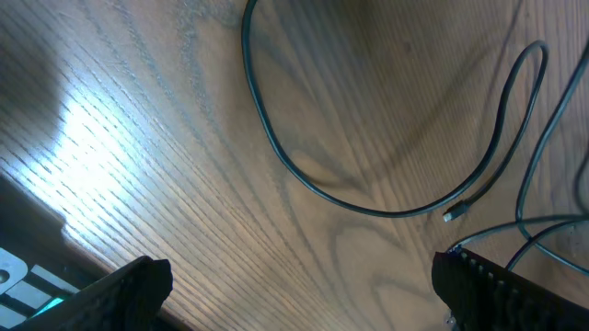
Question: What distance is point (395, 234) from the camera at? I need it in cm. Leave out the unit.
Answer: 30.4

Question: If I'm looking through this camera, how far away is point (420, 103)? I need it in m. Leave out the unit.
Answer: 0.260

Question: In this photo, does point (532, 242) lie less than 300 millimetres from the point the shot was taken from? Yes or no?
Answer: No

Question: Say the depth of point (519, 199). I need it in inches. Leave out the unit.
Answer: 14.0

